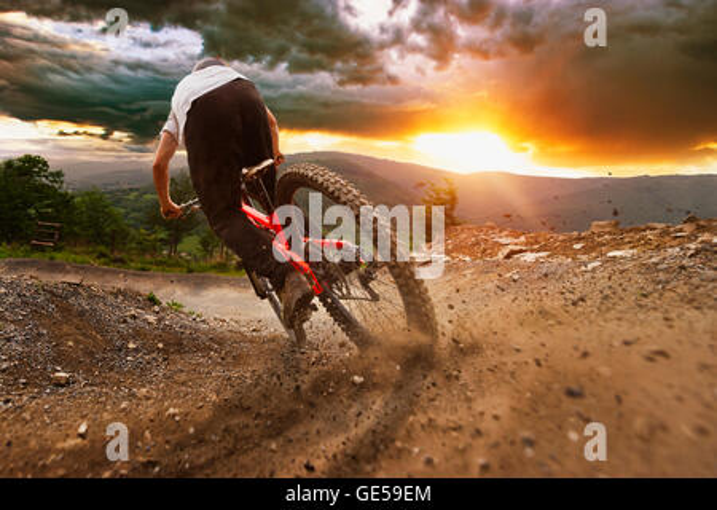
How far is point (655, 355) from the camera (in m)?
2.243
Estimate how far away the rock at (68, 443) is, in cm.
245.1
